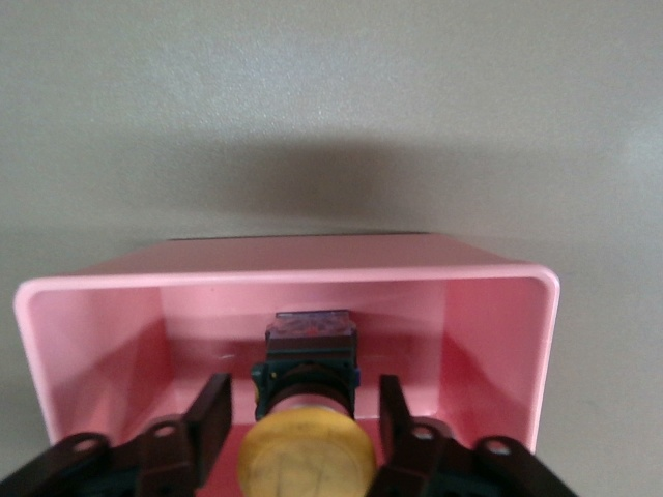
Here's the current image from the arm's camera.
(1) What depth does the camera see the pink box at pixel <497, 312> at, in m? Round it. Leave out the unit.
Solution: 0.14
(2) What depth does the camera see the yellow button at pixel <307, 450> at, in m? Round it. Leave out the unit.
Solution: 0.10
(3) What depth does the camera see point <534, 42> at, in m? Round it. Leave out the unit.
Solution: 0.16
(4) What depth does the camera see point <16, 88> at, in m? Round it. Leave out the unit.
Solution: 0.15
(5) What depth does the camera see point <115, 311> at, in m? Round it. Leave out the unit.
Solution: 0.14
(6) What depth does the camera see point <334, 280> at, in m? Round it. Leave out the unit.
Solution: 0.11
